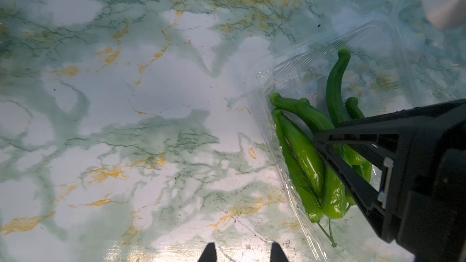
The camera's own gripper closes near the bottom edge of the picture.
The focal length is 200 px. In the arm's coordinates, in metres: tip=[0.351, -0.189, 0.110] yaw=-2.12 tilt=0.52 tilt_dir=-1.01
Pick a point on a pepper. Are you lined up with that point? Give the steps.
Pepper: pixel (310, 161)
Where the gripper would land: (213, 196)
Offset right in the image ≈ 0.085 m
Offset up in the image ≈ 0.032 m
Image right, in the arm's axes = (cos(yaw), sin(yaw)) = (cos(-2.12), sin(-2.12)) = (-0.522, -0.853)
Image up, in the arm's axes = (-sin(yaw), cos(yaw)) = (0.853, -0.522)
Move = offset right × image right + offset up × image up = 0.085 × (-0.522, -0.853) + 0.032 × (0.853, -0.522) = (-0.017, -0.089) m
Target = tip + move = (0.351, -0.189) + (-0.017, -0.089) = (0.334, -0.278) m
Length of the move = √((-0.017)² + (-0.089)²) = 0.091 m
Lined up (within 0.02 m)? 0.091 ≥ 0.02, so no
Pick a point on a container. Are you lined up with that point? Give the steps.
Container: pixel (378, 72)
Where the gripper would land: (213, 196)
Offset right in the image ≈ 0.181 m
Offset up in the image ≈ 0.119 m
Image right, in the arm's axes = (cos(yaw), sin(yaw)) = (cos(-2.12), sin(-2.12)) = (-0.522, -0.853)
Image up, in the arm's axes = (-sin(yaw), cos(yaw)) = (0.853, -0.522)
Move = offset right × image right + offset up × image up = 0.181 × (-0.522, -0.853) + 0.119 × (0.853, -0.522) = (0.007, -0.217) m
Target = tip + move = (0.351, -0.189) + (0.007, -0.217) = (0.358, -0.406) m
Length of the move = √(0.007² + (-0.217)²) = 0.217 m
Lined up (within 0.02 m)? 0.217 ≥ 0.02, so no
